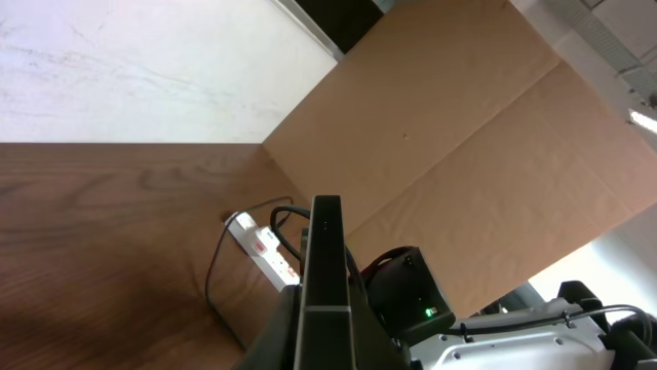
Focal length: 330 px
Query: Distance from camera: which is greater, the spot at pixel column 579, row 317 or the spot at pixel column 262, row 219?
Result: the spot at pixel column 262, row 219
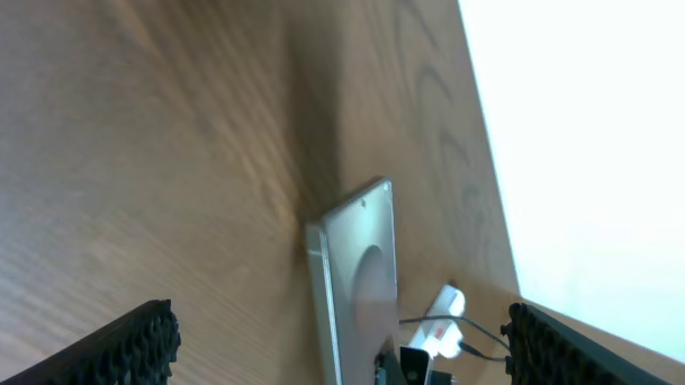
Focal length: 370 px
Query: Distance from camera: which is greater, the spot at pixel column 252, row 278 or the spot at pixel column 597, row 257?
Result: the spot at pixel column 597, row 257
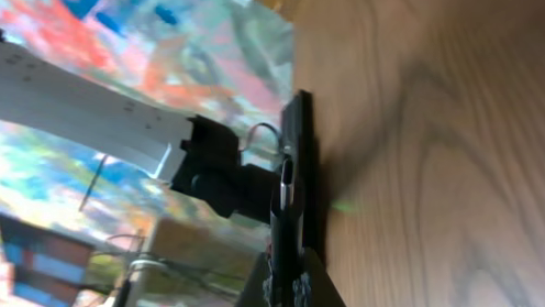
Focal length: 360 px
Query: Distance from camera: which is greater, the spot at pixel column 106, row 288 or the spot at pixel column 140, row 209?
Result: the spot at pixel column 106, row 288
